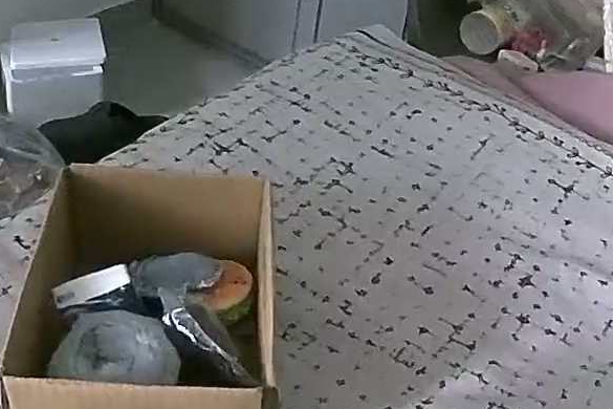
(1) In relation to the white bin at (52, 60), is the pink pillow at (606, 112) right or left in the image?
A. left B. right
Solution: B
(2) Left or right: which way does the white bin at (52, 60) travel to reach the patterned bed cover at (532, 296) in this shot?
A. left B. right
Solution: B
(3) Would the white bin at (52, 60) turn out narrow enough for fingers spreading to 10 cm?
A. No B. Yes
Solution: A
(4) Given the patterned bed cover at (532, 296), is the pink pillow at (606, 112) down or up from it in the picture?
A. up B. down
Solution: A
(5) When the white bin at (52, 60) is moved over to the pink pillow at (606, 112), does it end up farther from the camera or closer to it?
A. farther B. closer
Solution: B
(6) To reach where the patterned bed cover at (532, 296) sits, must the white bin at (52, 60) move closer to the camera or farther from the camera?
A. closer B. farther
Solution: A
